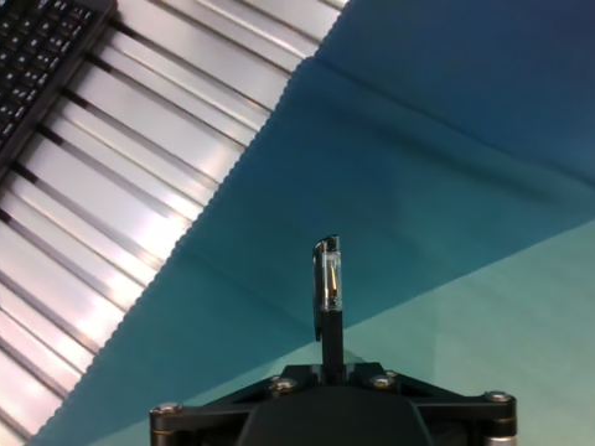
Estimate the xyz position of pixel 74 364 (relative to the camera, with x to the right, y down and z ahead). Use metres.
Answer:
(-0.174, 0.112, 0.454)

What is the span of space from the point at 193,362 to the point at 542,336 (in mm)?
263

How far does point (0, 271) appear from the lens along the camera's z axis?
0.492 metres

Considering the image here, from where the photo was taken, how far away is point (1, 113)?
1.694 feet

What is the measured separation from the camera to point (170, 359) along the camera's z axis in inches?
17.36

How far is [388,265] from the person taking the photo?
1.427 ft

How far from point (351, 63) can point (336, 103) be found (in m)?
0.041

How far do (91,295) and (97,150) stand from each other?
0.131 m

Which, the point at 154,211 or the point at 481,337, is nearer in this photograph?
the point at 481,337

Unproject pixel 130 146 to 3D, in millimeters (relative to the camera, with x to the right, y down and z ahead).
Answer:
(-146, -67, 508)

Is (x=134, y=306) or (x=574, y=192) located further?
(x=134, y=306)

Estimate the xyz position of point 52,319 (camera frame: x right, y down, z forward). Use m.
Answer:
(-0.197, 0.078, 0.469)

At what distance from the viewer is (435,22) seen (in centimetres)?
49.6

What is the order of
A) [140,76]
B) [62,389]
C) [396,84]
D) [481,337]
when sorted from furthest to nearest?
1. [140,76]
2. [396,84]
3. [62,389]
4. [481,337]

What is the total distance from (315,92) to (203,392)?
26.6 cm

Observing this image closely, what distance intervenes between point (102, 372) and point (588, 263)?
38.2 centimetres

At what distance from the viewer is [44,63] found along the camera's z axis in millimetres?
526

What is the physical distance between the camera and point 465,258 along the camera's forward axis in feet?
1.399

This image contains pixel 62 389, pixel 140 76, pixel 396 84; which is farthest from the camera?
pixel 140 76

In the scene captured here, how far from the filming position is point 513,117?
456mm

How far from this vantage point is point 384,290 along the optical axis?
0.430 metres

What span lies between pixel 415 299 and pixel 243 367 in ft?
0.464

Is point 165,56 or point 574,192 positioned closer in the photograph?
point 574,192
